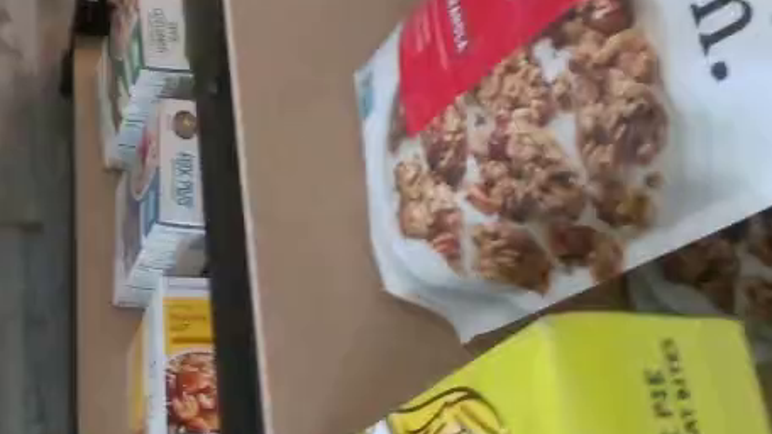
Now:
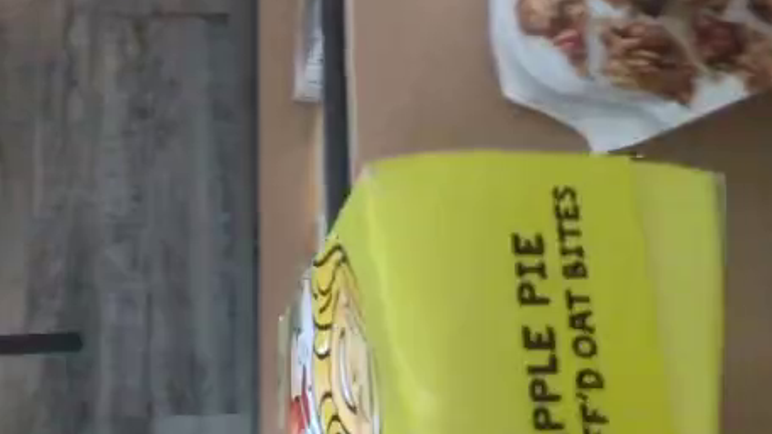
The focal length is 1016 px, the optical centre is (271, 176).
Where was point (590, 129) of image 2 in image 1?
[457, 318]
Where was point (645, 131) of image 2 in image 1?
[507, 317]
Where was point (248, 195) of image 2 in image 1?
[63, 408]
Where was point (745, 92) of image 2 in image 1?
[594, 281]
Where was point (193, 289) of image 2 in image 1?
out of view
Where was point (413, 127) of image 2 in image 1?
[312, 321]
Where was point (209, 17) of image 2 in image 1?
[22, 229]
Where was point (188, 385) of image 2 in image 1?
out of view
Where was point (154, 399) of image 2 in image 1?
out of view
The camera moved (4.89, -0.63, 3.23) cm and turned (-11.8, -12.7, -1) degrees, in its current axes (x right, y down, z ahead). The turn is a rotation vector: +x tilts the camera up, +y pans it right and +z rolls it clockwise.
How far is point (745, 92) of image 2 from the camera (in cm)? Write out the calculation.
Match in image 1: (594, 281)
Lens distortion: small
Without the rotation = (594, 281) rotated by (11.8, 12.7, 1) degrees = (866, 78)
Parallax in x = 866 − 745 = 121 px
Pixels from centre = 866 − 271 = 595 px
Depth = (focal length × move right − pixels from centre × move ahead) ÷ parallax = (1016 × 4.89 − 595 × 3.23) ÷ 121 = (4968.24 − 1921.85) ÷ 121 = 3046.39 ÷ 121 = 25.2 cm
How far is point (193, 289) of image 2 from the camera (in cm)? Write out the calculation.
Match in image 1: out of view, so can't triangulate
Depth by eye ≈ 103.3 cm
